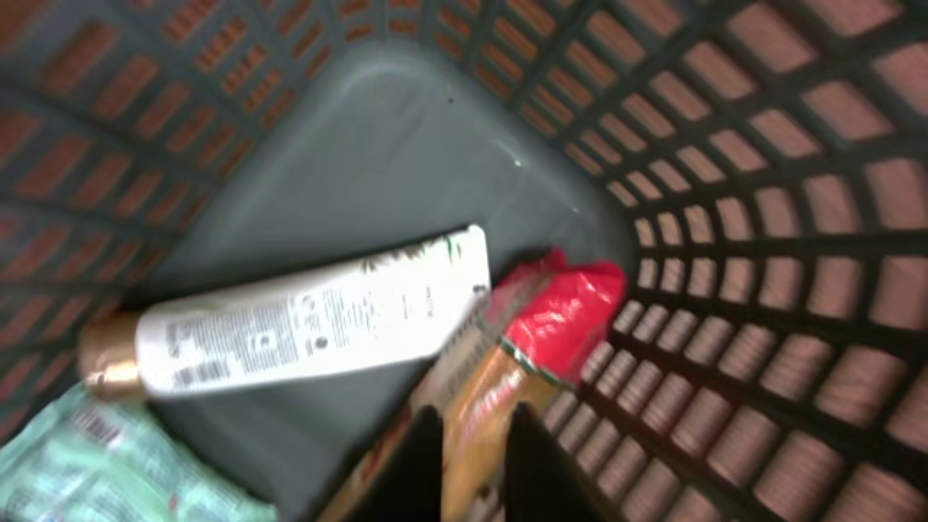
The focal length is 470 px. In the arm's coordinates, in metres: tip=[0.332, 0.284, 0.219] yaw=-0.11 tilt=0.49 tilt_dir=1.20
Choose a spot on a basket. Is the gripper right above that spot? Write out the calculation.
Basket: at (250, 138)
Spot straight below the gripper: (422, 326)
Error right in the image ≈ -0.093 m
Error up in the image ≈ 0.100 m
Image right, in the arm's axes = (cos(yaw), sin(yaw)) = (cos(-0.11), sin(-0.11)) = (0.994, -0.110)
Image up, in the arm's axes = (-sin(yaw), cos(yaw)) = (0.110, 0.994)
Move = error right × image right + error up × image up = -0.093 × (0.994, -0.110) + 0.100 × (0.110, 0.994) = (-0.081, 0.110) m
New position = tip + move = (0.332, 0.284) + (-0.081, 0.110) = (0.251, 0.394) m
Length of the move = √((-0.081)² + 0.110²) = 0.137 m
Lined up (within 0.02 m)? 0.137 ≥ 0.02, so no
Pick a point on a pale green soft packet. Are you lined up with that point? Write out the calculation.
Pale green soft packet: at (94, 466)
Spot straight below the gripper: (422, 326)
Error right in the image ≈ -0.169 m
Error up in the image ≈ -0.073 m
Image right, in the arm's axes = (cos(yaw), sin(yaw)) = (cos(-0.11), sin(-0.11)) = (0.994, -0.110)
Image up, in the arm's axes = (-sin(yaw), cos(yaw)) = (0.110, 0.994)
Move = error right × image right + error up × image up = -0.169 × (0.994, -0.110) + (-0.073) × (0.110, 0.994) = (-0.176, -0.054) m
New position = tip + move = (0.332, 0.284) + (-0.176, -0.054) = (0.156, 0.230) m
Length of the move = √((-0.176)² + (-0.054)²) = 0.184 m
Lined up (within 0.02 m)? 0.184 ≥ 0.02, so no
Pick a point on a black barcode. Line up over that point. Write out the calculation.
Black barcode: at (208, 371)
Spot straight below the gripper: (422, 326)
Error right in the image ≈ -0.108 m
Error up in the image ≈ -0.021 m
Image right, in the arm's axes = (cos(yaw), sin(yaw)) = (cos(-0.11), sin(-0.11)) = (0.994, -0.110)
Image up, in the arm's axes = (-sin(yaw), cos(yaw)) = (0.110, 0.994)
Move = error right × image right + error up × image up = -0.108 × (0.994, -0.110) + (-0.021) × (0.110, 0.994) = (-0.110, -0.009) m
New position = tip + move = (0.332, 0.284) + (-0.110, -0.009) = (0.222, 0.275) m
Length of the move = √((-0.110)² + (-0.009)²) = 0.110 m
Lined up to begin with (within 0.02 m)? 0.110 ≥ 0.02, so no
